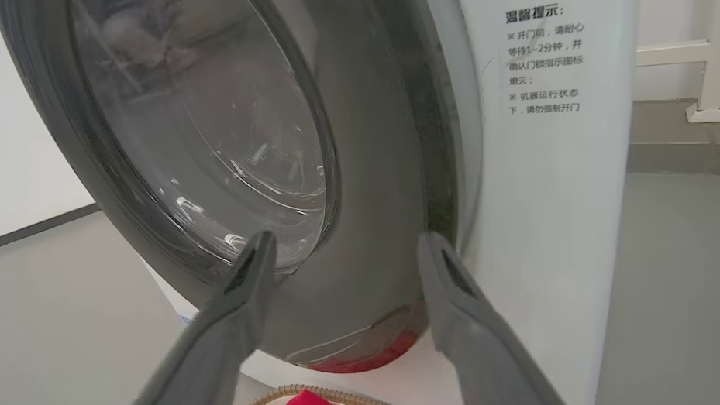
Measured from the camera, the closer of the spot at pixel x=231, y=183 and the spot at pixel x=380, y=119 is the spot at pixel x=380, y=119.
The z-distance from the camera to the spot at pixel x=219, y=252 is 39.9 centimetres.
From the viewpoint of this photo, the spot at pixel x=418, y=96 is 15.3 centimetres away.
The straight-line distance between the spot at pixel x=231, y=183 and the spot at pixel x=219, y=252 is 7.6 centimetres.
The spot at pixel x=392, y=75 appears at a camera distance of 15.3 centimetres.
From the viewpoint of this photo, the spot at pixel x=418, y=193 is 18.3 centimetres away.
The distance separating the spot at pixel x=380, y=119 and the spot at pixel x=375, y=236 is roughly 7.7 centimetres.
The camera sees the spot at pixel x=375, y=236 at a depth of 22.1 centimetres.
